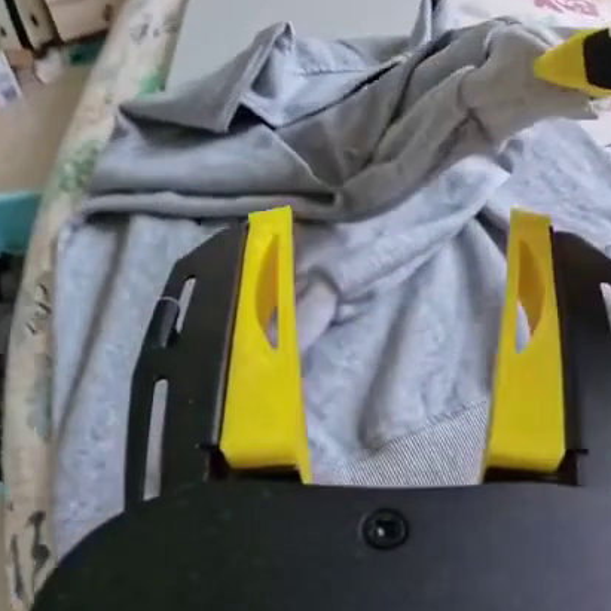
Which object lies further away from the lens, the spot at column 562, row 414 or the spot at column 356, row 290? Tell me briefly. The spot at column 356, row 290 is deeper.
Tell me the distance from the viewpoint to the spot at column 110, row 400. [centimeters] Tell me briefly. Somewhere near 31.0 cm.
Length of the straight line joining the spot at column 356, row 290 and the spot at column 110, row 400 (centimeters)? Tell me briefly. 20.6 cm
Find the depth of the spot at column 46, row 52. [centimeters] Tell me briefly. Roughly 145.9 cm.
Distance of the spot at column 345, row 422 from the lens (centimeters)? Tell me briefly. Close to 27.8 cm.
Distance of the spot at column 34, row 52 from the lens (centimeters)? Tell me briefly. Looks like 145.0 cm.
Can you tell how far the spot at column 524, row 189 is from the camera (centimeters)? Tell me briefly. Somewhere near 36.5 cm.
